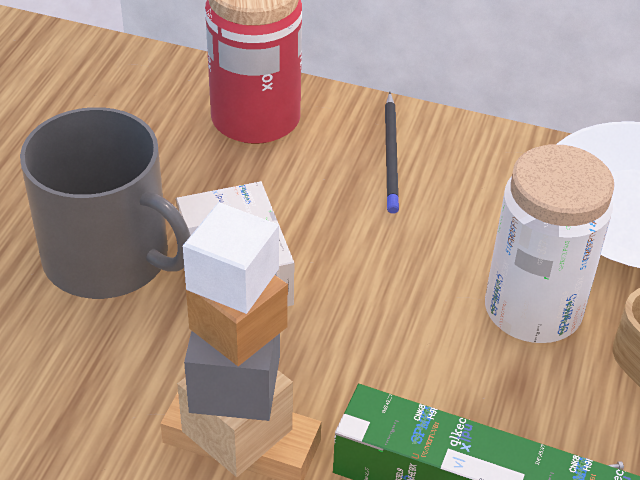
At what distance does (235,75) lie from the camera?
90.0 cm

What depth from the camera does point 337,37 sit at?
1365 millimetres

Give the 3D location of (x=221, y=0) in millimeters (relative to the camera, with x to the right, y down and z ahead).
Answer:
(-71, -173, 865)

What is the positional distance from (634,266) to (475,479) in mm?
231

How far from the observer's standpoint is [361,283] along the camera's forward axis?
85.1 centimetres

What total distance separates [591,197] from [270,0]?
0.931 feet

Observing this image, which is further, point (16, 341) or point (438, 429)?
point (16, 341)

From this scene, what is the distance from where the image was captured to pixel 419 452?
0.699 metres

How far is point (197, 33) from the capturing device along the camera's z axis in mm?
1428

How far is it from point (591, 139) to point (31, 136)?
42.8cm

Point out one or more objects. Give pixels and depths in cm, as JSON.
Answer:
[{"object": "mug", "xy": [104, 225], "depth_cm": 78.5}, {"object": "block", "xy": [231, 257], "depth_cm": 60.4}]

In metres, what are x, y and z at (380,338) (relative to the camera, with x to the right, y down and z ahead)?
(0.041, 0.067, 0.816)

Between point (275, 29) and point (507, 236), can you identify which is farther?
point (275, 29)

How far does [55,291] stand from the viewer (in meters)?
0.839

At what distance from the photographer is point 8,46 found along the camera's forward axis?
3.392ft

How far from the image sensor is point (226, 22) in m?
0.874

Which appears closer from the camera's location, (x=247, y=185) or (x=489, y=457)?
(x=489, y=457)

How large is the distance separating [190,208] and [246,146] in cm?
13.0
